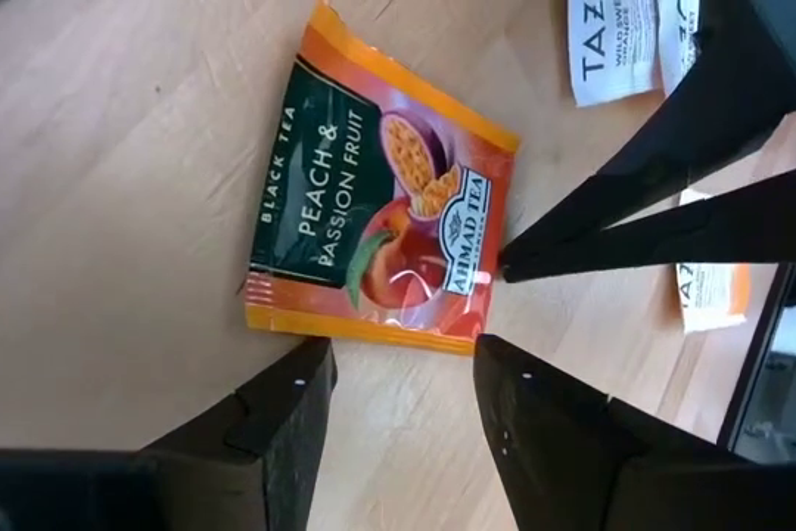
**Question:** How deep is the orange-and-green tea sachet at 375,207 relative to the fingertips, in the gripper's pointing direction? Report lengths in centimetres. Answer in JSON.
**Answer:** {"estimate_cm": 1.1}

